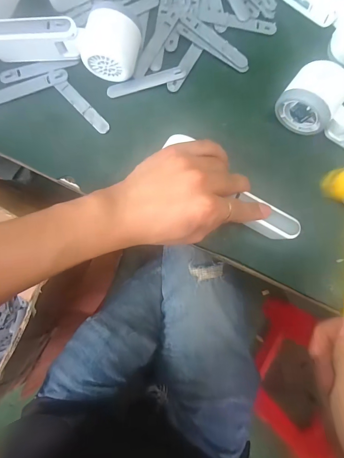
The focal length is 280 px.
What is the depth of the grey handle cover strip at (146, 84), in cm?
33.2
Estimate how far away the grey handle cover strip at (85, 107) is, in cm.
33.3
